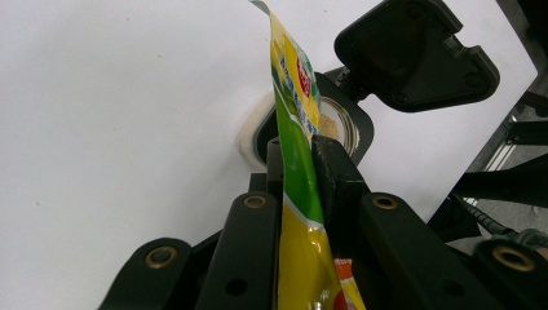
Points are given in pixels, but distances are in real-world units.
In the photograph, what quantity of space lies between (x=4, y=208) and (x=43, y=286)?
6.7 cm

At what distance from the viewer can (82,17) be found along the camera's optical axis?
21.6 cm

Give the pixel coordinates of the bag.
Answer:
(297, 129)

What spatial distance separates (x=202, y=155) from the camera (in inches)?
9.86

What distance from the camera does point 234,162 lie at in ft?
0.852

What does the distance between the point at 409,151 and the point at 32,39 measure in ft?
1.186

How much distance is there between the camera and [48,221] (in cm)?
21.8

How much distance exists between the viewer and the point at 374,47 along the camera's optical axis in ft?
0.522

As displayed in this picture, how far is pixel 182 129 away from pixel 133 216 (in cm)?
8.4

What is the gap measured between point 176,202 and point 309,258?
19.4 centimetres

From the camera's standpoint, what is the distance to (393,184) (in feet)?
1.039

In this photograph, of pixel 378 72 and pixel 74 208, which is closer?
pixel 378 72

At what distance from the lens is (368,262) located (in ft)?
0.244

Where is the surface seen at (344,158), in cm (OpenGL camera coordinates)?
(2.3, -0.1, -9.3)

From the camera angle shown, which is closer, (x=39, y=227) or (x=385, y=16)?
(x=385, y=16)

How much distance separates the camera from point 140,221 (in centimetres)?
23.8

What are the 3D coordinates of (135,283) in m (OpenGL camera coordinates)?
(-0.026, -0.024, -0.052)

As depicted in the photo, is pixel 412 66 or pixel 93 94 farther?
pixel 93 94
